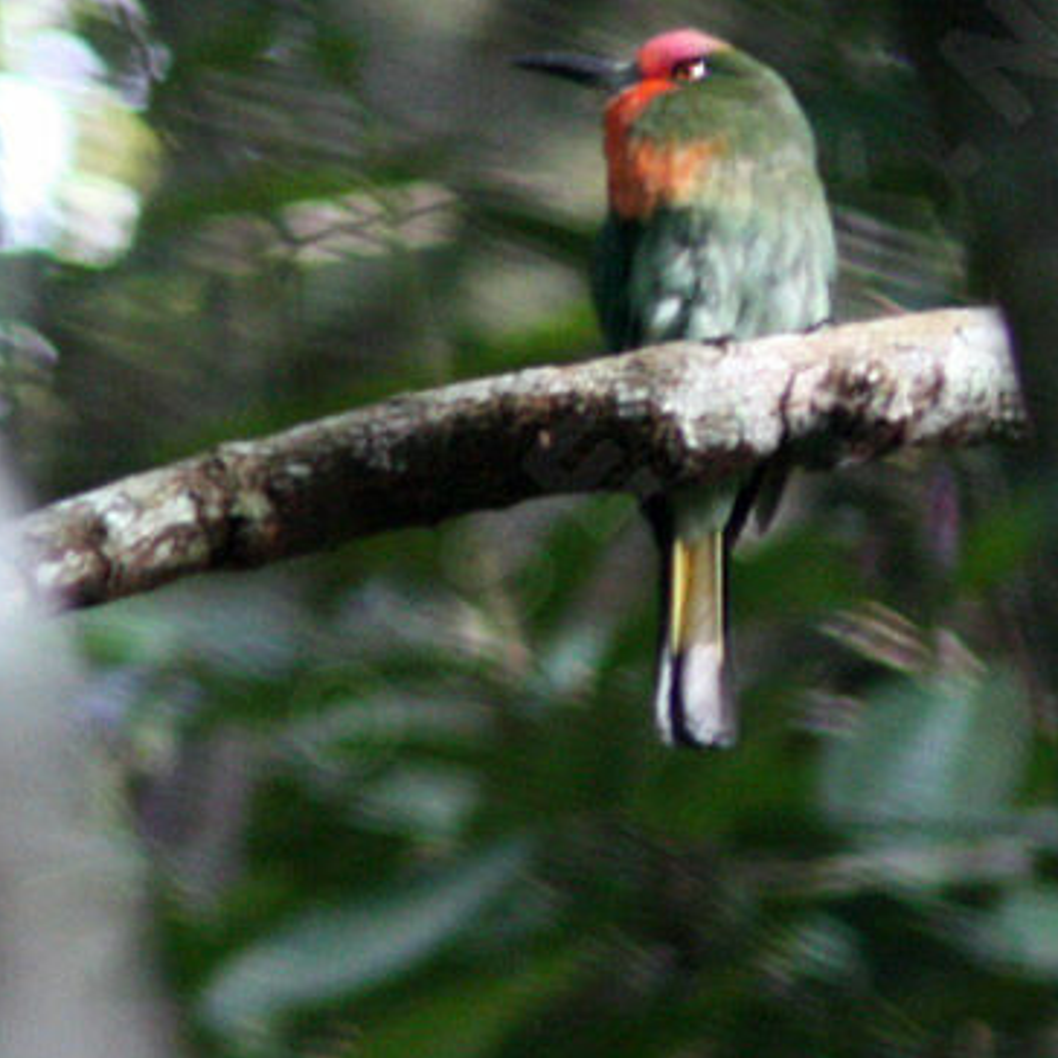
the spot at (481, 986) or the bird in front: The spot at (481, 986).
the spot at (576, 393) depth value: 103 centimeters.
range to the spot at (949, 780): 96 centimeters.
the spot at (414, 181) distance from lens: 96 centimeters.
